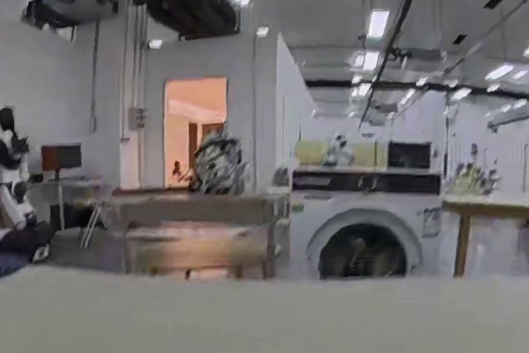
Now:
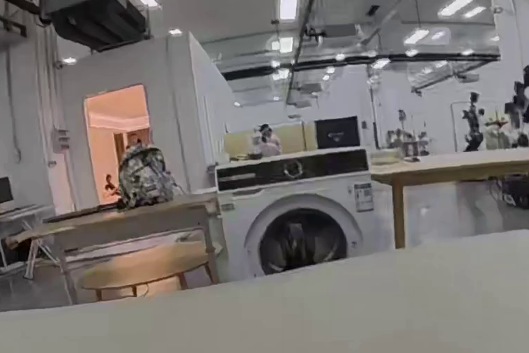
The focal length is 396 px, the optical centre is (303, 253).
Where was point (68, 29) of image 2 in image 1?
[160, 12]
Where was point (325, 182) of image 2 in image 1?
[395, 201]
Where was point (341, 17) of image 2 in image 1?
[427, 42]
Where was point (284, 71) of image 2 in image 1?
[364, 87]
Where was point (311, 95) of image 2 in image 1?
[387, 116]
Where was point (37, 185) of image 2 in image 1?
[108, 157]
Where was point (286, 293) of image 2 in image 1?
[342, 304]
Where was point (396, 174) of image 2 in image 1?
[466, 204]
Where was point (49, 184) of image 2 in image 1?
[119, 159]
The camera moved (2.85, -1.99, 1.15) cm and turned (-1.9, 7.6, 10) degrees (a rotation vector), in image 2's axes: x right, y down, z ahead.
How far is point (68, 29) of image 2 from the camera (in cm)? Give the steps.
In image 1: (160, 12)
Lens distortion: too large to triangulate
Estimated depth ~ 434.9 cm
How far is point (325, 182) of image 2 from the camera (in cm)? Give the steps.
In image 1: (395, 201)
Lens distortion: small
Without the rotation = (395, 201) rotated by (1.9, -7.6, -10) degrees = (330, 178)
Disparity in x = 330 - 325 = 5 px, too small to triangulate
Estimated depth ~ 146.6 cm
